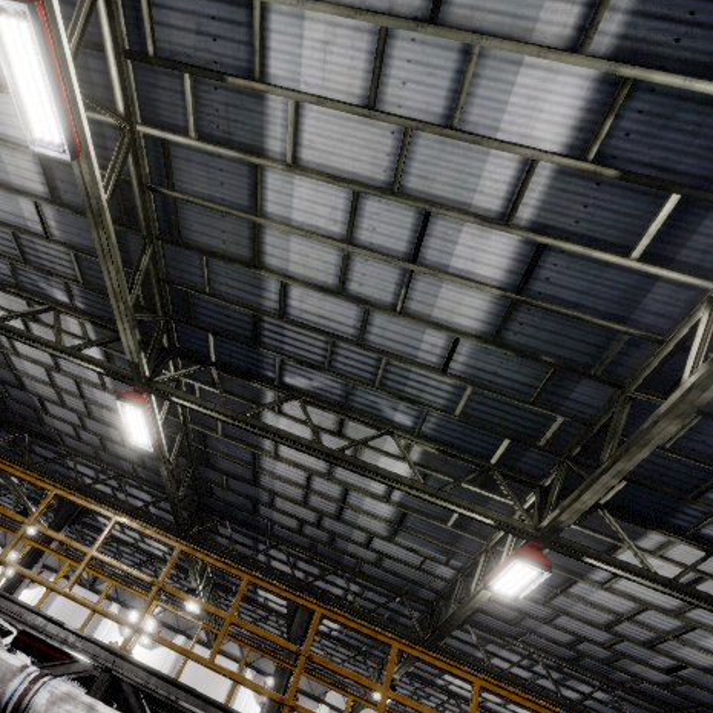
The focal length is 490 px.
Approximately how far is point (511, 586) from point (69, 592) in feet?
23.5

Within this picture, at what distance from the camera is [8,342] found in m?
12.2

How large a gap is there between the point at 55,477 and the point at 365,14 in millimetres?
16238

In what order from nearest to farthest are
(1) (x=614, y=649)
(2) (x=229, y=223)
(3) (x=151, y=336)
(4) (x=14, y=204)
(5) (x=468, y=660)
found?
(2) (x=229, y=223), (4) (x=14, y=204), (3) (x=151, y=336), (1) (x=614, y=649), (5) (x=468, y=660)

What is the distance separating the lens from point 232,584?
68.8 feet

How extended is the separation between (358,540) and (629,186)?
11225 millimetres

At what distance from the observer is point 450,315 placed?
23.9ft

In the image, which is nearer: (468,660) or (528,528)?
(528,528)

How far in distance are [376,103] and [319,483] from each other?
9.14m

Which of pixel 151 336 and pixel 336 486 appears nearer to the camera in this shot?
pixel 151 336

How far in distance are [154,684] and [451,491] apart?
6.56 metres

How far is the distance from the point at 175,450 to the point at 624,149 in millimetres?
11025

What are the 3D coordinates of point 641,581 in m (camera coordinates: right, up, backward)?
(4.46, -3.51, -8.48)

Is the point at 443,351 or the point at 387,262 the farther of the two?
the point at 443,351

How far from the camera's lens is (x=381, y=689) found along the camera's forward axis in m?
6.05

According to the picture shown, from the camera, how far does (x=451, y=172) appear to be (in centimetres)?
573

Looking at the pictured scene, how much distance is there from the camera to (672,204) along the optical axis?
526 cm

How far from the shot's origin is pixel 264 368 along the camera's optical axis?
962 cm

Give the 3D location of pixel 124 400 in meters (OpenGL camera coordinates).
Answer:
(-4.45, -0.83, -9.17)

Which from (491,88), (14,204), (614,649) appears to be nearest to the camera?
(491,88)

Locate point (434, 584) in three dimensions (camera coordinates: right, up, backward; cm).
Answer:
(206, -616, -1418)

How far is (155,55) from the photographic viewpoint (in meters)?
5.64

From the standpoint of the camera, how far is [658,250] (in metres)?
5.73
